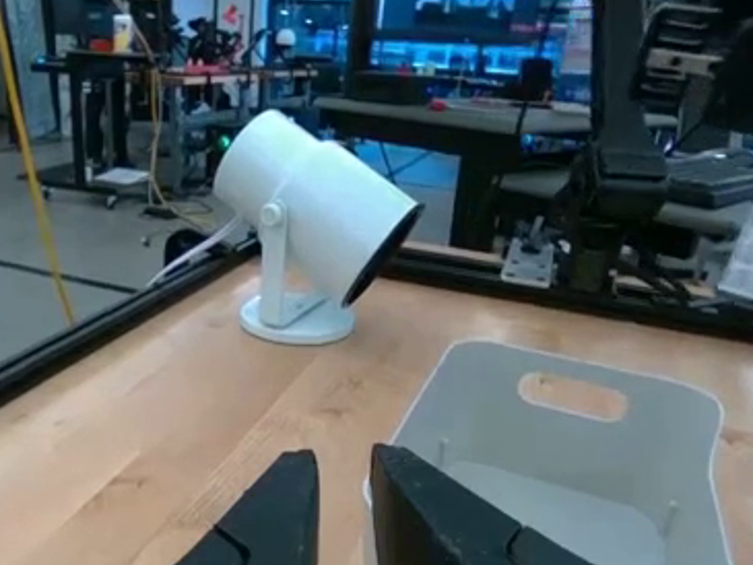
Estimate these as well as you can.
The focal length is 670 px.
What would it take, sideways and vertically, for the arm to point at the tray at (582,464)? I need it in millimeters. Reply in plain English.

That's 167 mm right and 142 mm down.

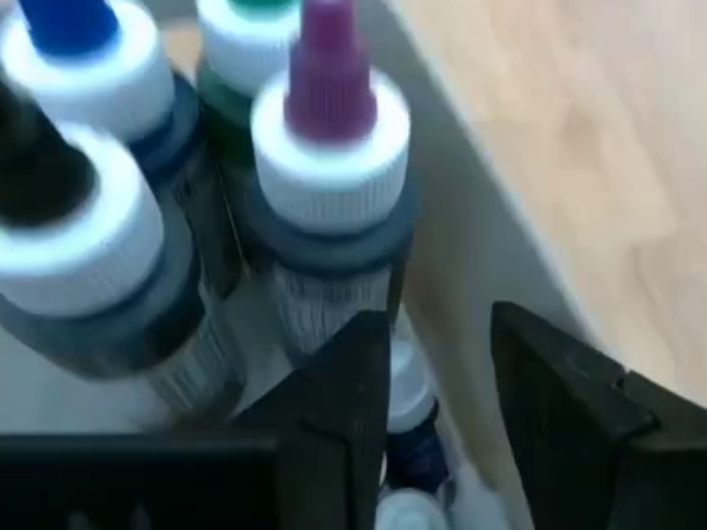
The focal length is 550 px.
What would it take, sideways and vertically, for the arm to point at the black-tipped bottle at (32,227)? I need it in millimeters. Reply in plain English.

That's 61 mm left and 29 mm up.

